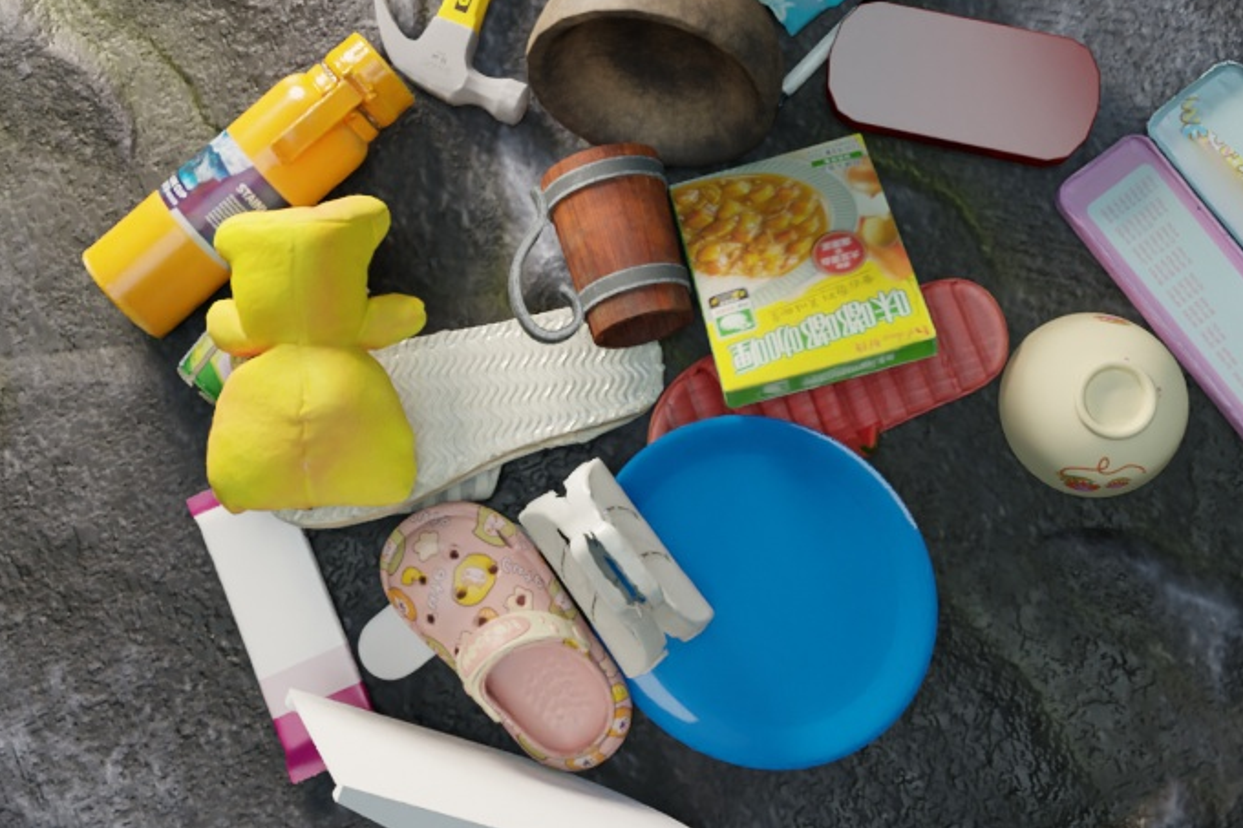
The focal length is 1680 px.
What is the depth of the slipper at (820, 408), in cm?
106.4
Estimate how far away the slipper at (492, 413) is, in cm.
108.5
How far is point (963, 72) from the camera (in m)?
1.070
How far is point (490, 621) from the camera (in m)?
0.996
